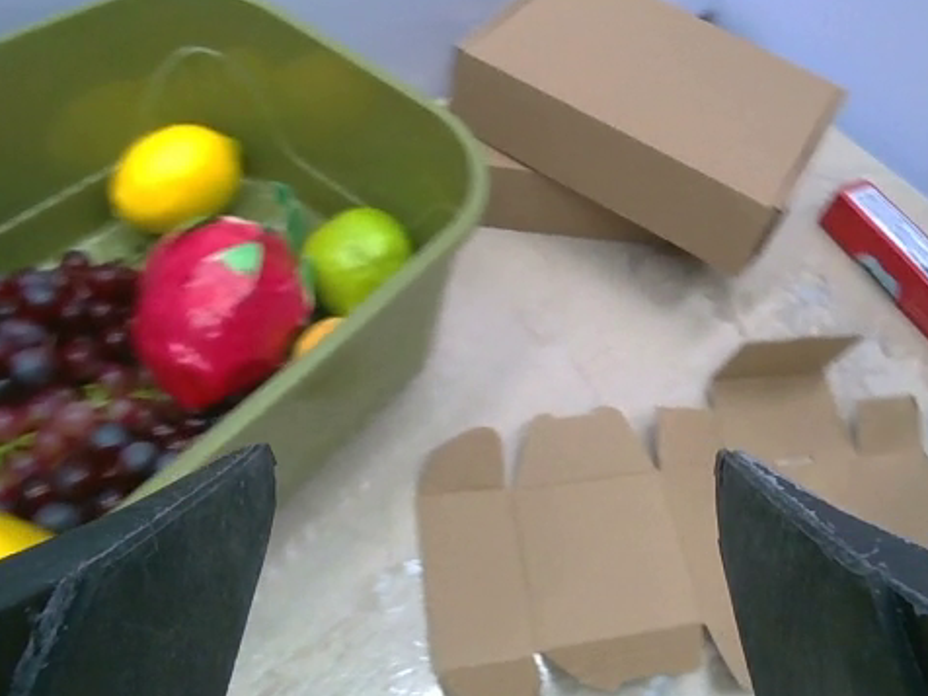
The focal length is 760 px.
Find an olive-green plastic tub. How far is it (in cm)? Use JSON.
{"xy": [16, 129], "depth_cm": 43.9}
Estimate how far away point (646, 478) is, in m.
0.510
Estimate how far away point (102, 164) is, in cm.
50.0
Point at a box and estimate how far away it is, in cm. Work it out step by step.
Position in the image: (634, 104)
Endpoints: (487, 23), (792, 185)
Apparent size = √((792 - 487)² + (185 - 23)²) = 345 px
Actual size ≈ 25.6 cm
Depth = focal length · actual size / apparent size = 760 · 25.6 / 345 = 56.4 cm
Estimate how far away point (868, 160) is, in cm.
77.3
